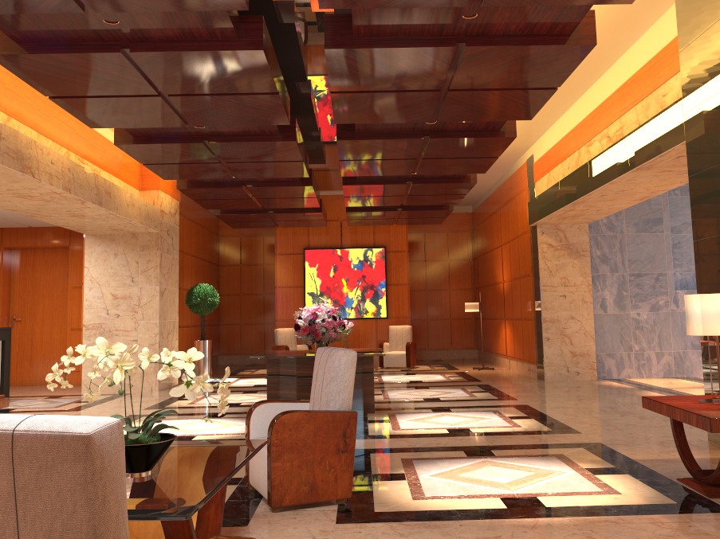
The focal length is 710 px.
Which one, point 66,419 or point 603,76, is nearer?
point 66,419

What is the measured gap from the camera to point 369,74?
611 centimetres

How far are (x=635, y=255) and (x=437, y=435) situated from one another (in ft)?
23.4

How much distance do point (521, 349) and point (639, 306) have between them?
2.42m

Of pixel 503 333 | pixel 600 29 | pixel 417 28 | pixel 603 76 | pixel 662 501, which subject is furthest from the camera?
pixel 503 333

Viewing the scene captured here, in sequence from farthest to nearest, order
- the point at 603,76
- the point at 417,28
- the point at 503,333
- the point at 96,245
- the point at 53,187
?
the point at 503,333 > the point at 96,245 > the point at 603,76 > the point at 53,187 > the point at 417,28

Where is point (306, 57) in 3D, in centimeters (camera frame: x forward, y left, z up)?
(805, 62, 244)

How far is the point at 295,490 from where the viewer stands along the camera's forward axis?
4374 millimetres

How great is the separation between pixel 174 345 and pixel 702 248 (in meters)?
9.72

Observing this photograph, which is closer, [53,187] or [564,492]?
[564,492]

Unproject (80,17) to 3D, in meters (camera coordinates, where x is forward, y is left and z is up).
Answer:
(5.08, 2.02, 1.83)

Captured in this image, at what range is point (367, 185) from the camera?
11.3 m

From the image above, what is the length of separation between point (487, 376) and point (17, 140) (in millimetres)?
9172

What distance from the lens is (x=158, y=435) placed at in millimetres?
3212

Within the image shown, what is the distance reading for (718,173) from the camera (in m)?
5.91

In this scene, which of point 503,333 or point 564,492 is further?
point 503,333

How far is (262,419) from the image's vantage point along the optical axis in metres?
4.95

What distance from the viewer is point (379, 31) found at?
5416 millimetres

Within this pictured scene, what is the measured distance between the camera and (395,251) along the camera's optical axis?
674 inches

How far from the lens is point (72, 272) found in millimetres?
13675

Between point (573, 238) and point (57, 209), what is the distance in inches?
329

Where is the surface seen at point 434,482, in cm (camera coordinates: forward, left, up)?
(502, -53, -150)

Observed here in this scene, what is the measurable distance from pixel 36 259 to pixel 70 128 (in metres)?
5.54
